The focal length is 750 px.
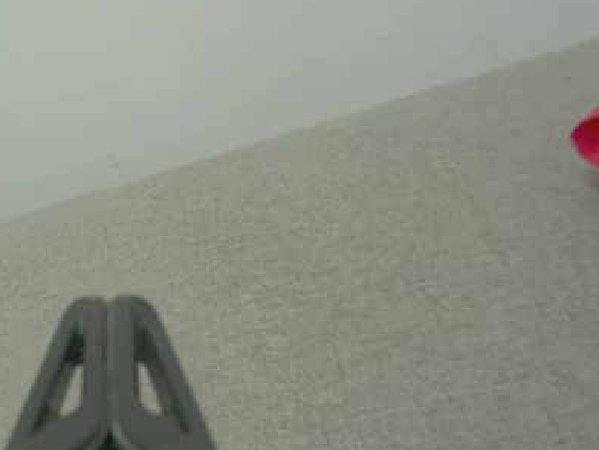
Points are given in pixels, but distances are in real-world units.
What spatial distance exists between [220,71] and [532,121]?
314mm

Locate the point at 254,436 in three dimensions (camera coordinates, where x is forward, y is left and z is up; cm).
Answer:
(25.0, 1.5, -7.1)

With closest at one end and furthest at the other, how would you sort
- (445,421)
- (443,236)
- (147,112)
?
1. (445,421)
2. (443,236)
3. (147,112)

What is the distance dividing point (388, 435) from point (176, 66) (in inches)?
18.12

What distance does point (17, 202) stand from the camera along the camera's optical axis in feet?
2.21

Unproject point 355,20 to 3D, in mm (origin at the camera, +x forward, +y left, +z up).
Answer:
(638, -40, 163)

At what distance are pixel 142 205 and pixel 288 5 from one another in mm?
267

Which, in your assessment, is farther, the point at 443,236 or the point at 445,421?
the point at 443,236

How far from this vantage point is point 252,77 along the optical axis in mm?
649

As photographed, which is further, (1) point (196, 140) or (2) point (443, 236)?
(1) point (196, 140)

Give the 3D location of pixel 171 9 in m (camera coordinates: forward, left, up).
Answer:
(0.614, 0.104, 0.176)

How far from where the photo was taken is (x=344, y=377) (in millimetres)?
266

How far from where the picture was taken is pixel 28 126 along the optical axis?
0.64 m

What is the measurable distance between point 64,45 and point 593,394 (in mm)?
507

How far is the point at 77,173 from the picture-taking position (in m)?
0.67

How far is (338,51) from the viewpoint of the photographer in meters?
0.65

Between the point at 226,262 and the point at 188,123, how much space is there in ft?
1.12

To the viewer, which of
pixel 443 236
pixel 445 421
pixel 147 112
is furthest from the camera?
pixel 147 112

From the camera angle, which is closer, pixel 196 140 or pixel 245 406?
pixel 245 406

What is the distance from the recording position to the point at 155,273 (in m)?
0.35

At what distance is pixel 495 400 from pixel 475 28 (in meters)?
0.46

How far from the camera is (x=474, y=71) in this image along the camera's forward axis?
670 mm

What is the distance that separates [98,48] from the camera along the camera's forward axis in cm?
61.9
